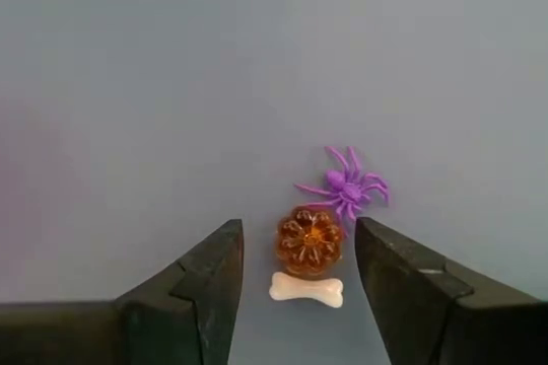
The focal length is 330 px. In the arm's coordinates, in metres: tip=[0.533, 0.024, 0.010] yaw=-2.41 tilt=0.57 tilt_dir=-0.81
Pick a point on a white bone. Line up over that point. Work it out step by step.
White bone: pixel (290, 288)
Going straight down, the gripper lands at: (299, 237)
Offset right in the picture ≈ -0.003 m
Offset up in the picture ≈ -0.016 m
Picture right, in the arm's axes = (cos(yaw), sin(yaw)) = (cos(-2.41), sin(-2.41)) = (-0.744, -0.668)
Picture up, in the arm's axes = (-sin(yaw), cos(yaw)) = (0.668, -0.744)
Move = offset right × picture right + offset up × picture up = -0.003 × (-0.744, -0.668) + (-0.016) × (0.668, -0.744) = (-0.008, 0.014) m
Goal = tip + move = (0.533, 0.024) + (-0.008, 0.014) = (0.525, 0.038) m
Length of the move = √((-0.008)² + 0.014²) = 0.016 m
Lined up before moving (within 0.02 m)? 0.016 < 0.02, so yes
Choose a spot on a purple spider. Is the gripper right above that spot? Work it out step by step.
Purple spider: pixel (348, 184)
Going straight down, the gripper lands at: (299, 237)
Offset right in the picture ≈ 0.019 m
Offset up in the picture ≈ 0.019 m
Picture right, in the arm's axes = (cos(yaw), sin(yaw)) = (cos(-2.41), sin(-2.41)) = (-0.744, -0.668)
Picture up, in the arm's axes = (-sin(yaw), cos(yaw)) = (0.668, -0.744)
Move = offset right × picture right + offset up × picture up = 0.019 × (-0.744, -0.668) + 0.019 × (0.668, -0.744) = (-0.001, -0.027) m
Goal = tip + move = (0.533, 0.024) + (-0.001, -0.027) = (0.532, -0.003) m
Length of the move = √((-0.001)² + (-0.027)²) = 0.027 m
Lined up (within 0.02 m)? 0.027 ≥ 0.02, so no
